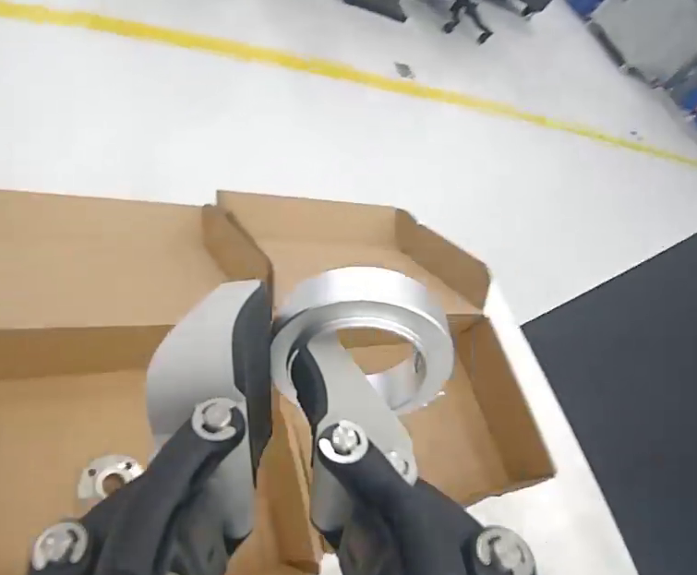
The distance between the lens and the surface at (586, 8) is 5.669 m.
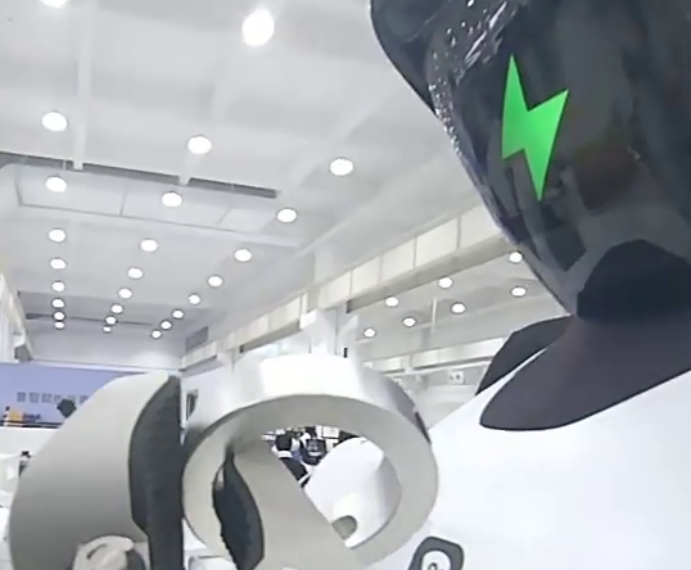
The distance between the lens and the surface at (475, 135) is 0.354 m.
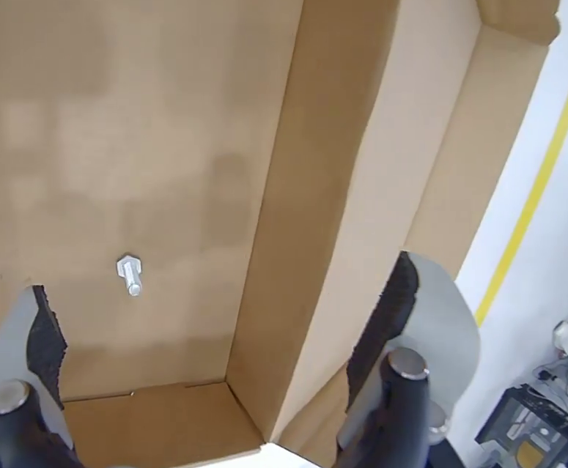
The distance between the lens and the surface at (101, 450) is 0.184 m.
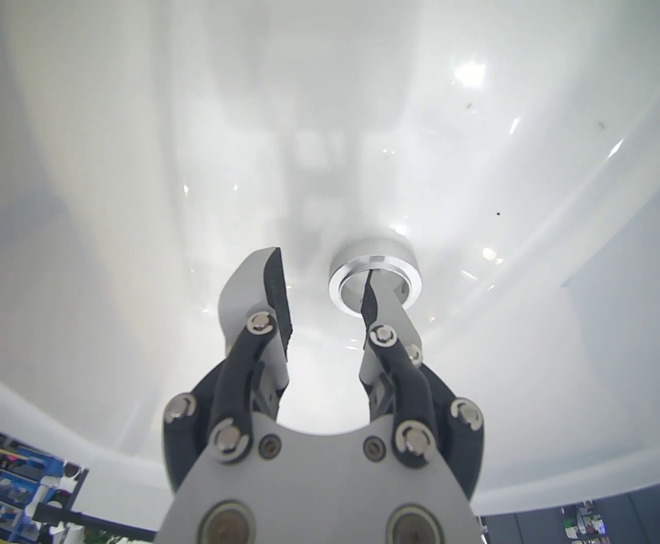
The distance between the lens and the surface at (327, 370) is 0.225 m.
